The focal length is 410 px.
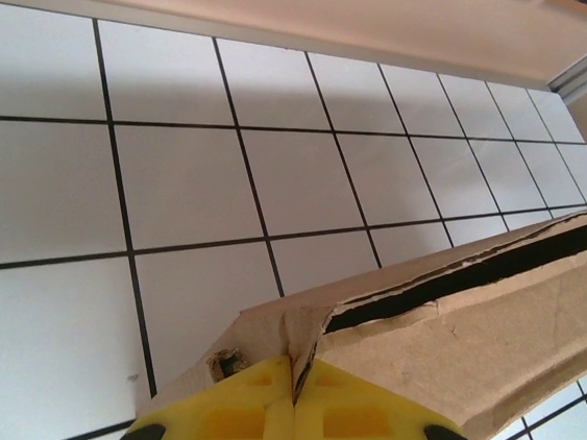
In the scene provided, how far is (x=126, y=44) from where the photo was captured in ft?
1.078

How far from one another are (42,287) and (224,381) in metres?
0.202

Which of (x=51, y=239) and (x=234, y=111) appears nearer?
(x=51, y=239)

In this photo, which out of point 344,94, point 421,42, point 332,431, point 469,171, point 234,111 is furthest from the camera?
point 421,42

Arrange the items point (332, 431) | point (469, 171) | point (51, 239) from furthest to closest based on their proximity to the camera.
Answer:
point (469, 171) → point (51, 239) → point (332, 431)

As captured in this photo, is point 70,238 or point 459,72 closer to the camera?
point 70,238

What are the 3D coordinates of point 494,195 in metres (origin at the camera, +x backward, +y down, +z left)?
(-0.480, -0.028, -0.232)

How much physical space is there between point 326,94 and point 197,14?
14.2cm

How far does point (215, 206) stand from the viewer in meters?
0.305

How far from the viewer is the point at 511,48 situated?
1.959 ft

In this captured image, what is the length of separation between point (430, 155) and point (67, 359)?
38.8 cm

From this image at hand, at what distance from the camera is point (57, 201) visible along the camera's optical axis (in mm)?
255

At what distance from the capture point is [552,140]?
1.990ft

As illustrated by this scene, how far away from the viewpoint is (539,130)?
0.600m

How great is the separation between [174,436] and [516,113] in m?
0.652

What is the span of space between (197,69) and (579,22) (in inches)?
22.06

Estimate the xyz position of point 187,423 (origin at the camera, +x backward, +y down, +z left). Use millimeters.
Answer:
(-64, 32, 17)

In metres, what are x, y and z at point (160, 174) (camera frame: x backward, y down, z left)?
(-0.295, -0.033, 0.096)

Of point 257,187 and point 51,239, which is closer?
point 51,239

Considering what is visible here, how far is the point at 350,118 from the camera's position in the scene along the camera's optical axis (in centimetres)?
41.7

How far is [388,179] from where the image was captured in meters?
0.406

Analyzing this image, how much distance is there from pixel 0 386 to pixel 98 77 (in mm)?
216

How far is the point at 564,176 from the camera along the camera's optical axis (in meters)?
0.579
